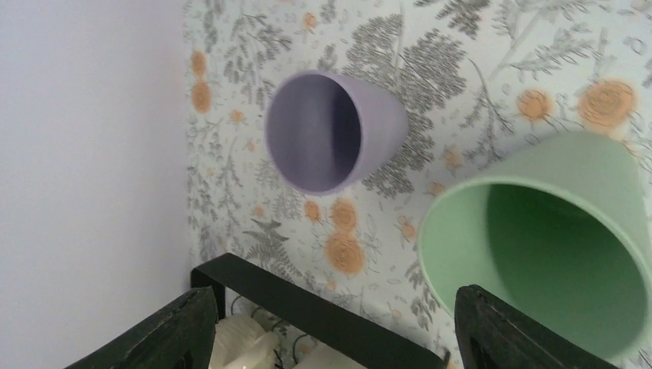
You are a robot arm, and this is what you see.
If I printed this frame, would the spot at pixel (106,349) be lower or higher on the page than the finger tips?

Lower

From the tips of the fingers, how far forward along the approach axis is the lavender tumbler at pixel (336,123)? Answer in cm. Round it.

About 21 centimeters

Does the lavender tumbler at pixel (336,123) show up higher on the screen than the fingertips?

Yes

